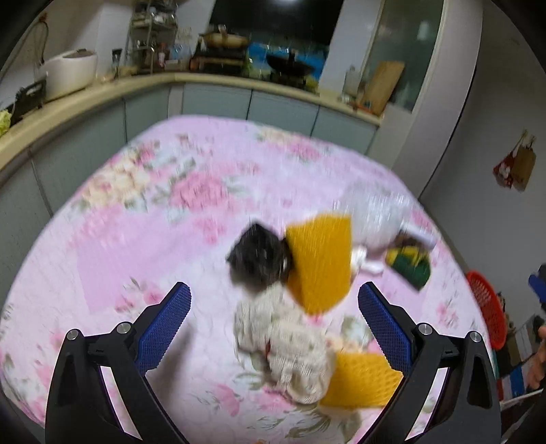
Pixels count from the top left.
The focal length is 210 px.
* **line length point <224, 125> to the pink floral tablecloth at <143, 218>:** 12.6 in
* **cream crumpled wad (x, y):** <290, 348>
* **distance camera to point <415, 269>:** 8.7 in
